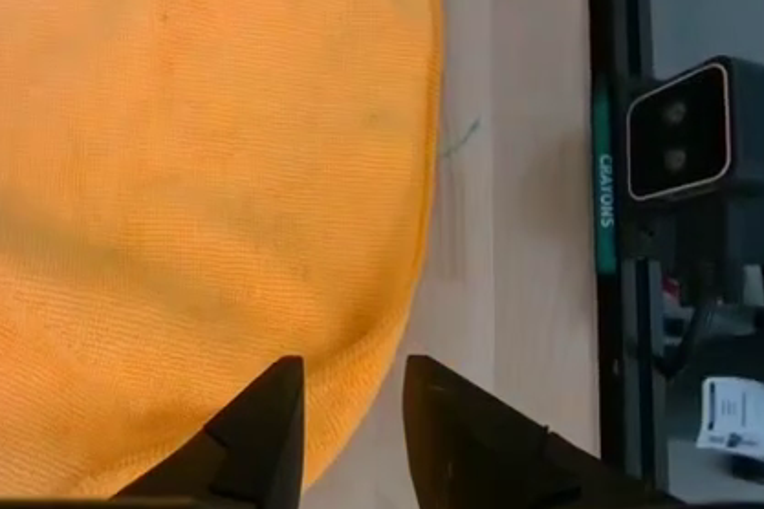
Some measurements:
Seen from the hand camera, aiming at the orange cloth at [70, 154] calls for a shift up.
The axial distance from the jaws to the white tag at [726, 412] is twelve centimetres.
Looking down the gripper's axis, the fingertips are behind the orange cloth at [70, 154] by twelve centimetres.
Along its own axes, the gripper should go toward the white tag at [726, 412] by seventeen centimetres to the right and eight centimetres down.
